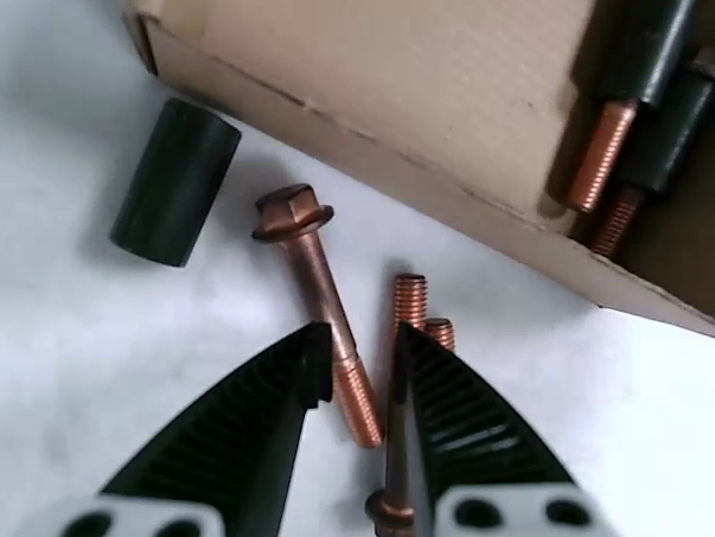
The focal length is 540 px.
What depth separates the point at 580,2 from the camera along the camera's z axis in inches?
5.73

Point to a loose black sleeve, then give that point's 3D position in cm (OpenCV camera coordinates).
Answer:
(173, 184), at (-3.8, -1.8, 11.1)

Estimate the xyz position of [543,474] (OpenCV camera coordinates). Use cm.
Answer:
(2.8, 3.1, 8.3)

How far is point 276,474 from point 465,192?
0.061 metres

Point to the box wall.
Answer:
[416, 187]

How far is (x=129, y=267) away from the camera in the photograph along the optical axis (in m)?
0.124

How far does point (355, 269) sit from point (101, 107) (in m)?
0.070

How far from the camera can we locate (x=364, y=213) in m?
0.139

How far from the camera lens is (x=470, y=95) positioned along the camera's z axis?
14.1cm

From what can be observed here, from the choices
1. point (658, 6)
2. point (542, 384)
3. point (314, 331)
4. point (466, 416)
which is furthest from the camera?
point (542, 384)

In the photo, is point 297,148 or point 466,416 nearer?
point 466,416

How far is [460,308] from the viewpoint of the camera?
0.153 m

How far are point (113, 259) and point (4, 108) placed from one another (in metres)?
0.038

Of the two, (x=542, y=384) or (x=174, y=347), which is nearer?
(x=174, y=347)

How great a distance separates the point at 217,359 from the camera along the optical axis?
0.135 meters

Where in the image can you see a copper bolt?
(312,264)

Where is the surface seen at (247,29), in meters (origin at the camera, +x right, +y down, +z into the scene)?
(-0.025, -0.055, 0.122)

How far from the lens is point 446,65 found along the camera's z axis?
138mm

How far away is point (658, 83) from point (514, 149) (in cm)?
4.1

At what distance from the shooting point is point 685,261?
14.7 centimetres
